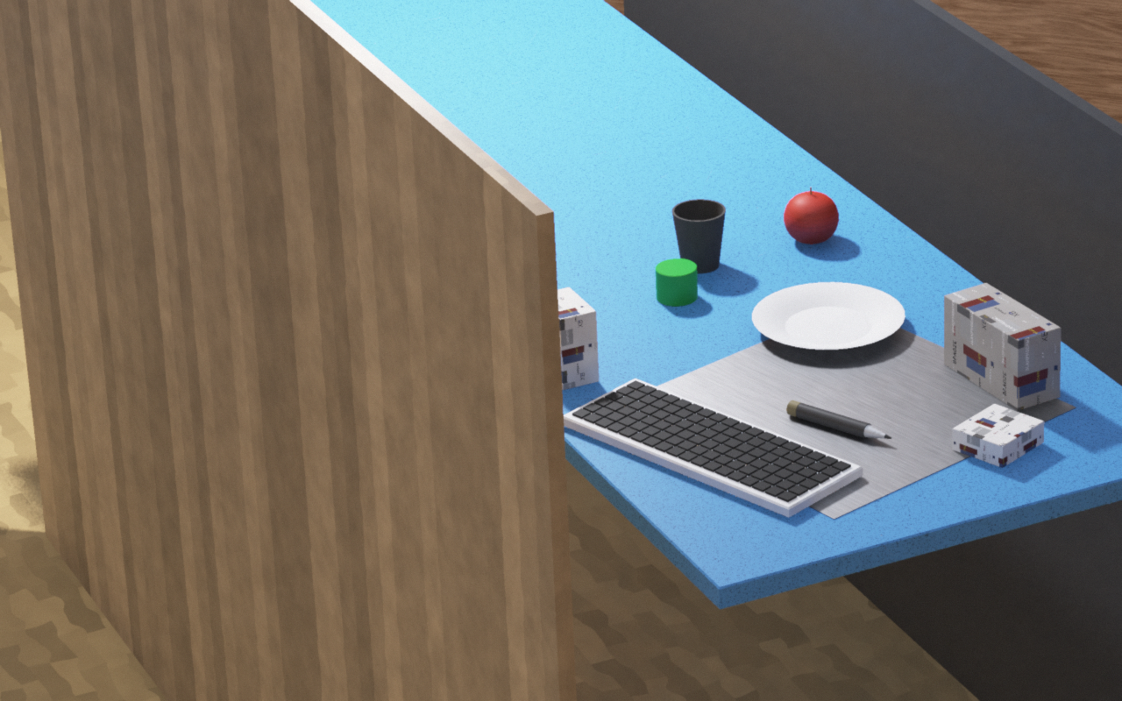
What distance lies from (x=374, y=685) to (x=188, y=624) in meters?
0.796

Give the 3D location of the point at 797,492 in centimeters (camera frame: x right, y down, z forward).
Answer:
(26.9, 16.2, 463.4)

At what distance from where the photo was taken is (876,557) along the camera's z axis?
14.963 ft

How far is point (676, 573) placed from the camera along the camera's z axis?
6.248m

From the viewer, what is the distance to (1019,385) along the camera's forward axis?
15.793 ft

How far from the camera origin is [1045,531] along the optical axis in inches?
219.47

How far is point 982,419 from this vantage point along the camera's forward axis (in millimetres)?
4750

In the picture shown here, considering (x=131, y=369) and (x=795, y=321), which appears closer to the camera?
(x=795, y=321)

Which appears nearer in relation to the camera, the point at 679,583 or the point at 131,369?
the point at 131,369

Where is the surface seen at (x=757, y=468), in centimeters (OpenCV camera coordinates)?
(22.7, 13.6, 469.4)

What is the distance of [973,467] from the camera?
4.709m

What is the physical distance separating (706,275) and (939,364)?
389 mm

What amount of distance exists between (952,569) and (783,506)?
4.255ft

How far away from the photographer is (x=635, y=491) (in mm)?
4691

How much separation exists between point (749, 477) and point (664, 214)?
779mm

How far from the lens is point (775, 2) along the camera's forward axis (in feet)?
19.641

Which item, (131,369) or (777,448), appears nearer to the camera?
(777,448)
